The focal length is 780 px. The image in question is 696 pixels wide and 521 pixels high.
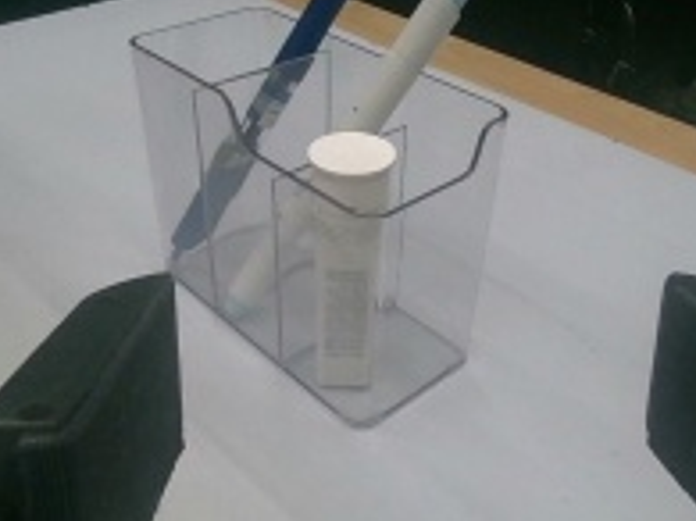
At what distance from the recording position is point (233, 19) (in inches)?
11.99

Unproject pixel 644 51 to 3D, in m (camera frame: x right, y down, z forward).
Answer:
(0.759, -0.535, 2.012)

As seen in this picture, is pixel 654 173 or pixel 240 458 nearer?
pixel 240 458

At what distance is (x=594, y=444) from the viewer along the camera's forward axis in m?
0.263

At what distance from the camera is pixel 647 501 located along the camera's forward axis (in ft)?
0.802

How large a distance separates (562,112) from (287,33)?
27.6 centimetres

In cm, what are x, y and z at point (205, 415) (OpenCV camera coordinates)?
(-5.0, 5.4, 26.8)

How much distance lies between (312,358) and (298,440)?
0.092 feet

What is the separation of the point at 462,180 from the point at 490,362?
9.1cm

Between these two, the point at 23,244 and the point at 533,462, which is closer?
the point at 533,462

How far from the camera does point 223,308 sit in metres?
0.305

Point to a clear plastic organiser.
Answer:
[330,208]

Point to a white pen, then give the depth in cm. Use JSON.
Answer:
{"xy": [405, 55], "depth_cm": 25.0}

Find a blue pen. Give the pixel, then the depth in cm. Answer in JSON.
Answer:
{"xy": [276, 101], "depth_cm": 29.0}

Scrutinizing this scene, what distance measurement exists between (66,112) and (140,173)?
91mm

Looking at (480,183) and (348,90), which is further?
(348,90)

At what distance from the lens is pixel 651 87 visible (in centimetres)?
204.6

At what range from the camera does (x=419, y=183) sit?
278 mm

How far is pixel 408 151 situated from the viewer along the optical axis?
27.6 centimetres

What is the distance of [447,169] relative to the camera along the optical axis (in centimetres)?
26.4

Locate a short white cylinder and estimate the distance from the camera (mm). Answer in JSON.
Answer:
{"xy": [348, 251], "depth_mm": 226}
